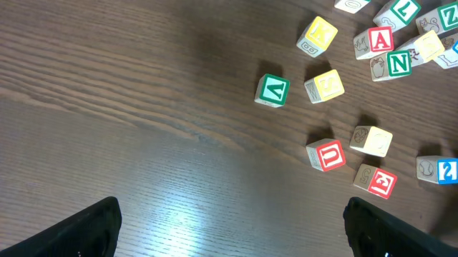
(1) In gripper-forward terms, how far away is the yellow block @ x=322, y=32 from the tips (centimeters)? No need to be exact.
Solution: ~22 centimetres
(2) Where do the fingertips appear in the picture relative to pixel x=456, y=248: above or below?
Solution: above
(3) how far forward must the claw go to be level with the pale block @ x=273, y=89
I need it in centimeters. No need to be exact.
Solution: ~19 centimetres
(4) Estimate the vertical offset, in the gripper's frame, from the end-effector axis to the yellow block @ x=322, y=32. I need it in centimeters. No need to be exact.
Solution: 6 centimetres up
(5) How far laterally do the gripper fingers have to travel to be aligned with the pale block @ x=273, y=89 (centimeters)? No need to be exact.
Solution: 5 centimetres to the right
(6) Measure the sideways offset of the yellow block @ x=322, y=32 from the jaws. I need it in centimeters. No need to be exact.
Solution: 11 centimetres to the right
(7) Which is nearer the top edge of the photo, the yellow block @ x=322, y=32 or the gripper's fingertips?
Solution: the yellow block @ x=322, y=32
